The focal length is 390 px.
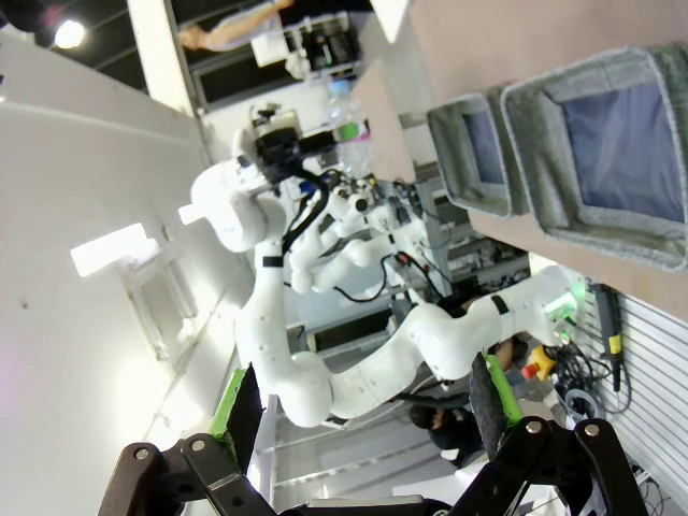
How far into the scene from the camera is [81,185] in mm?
2148

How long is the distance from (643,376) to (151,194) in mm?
3625

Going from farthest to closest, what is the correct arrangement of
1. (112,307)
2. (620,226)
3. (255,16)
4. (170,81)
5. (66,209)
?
(170,81) → (255,16) → (112,307) → (66,209) → (620,226)

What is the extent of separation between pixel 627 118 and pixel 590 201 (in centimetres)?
15.4

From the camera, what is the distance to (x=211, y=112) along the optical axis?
549.5cm

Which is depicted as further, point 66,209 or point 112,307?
point 112,307

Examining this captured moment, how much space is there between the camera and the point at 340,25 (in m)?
4.457

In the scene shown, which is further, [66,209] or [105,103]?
[105,103]

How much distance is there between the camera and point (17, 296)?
1365 millimetres

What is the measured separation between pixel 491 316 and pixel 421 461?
328.8cm

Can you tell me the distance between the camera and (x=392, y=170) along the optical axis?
2.052 metres

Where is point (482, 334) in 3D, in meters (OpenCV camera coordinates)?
(0.310, 0.147, 0.818)

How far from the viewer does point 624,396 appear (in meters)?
0.695

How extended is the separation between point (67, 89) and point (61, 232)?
3.684 ft

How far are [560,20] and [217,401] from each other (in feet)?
10.900

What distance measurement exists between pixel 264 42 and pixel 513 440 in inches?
210.97

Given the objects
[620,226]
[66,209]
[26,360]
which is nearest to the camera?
[620,226]

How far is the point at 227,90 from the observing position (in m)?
5.446

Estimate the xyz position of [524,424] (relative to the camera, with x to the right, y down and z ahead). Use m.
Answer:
(0.051, 0.044, 0.096)

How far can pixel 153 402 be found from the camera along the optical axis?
2.223m

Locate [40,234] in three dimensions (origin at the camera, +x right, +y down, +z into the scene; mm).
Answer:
(-1581, -173, 1639)

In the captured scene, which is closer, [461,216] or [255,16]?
[461,216]

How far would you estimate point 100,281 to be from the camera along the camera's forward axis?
2120 millimetres
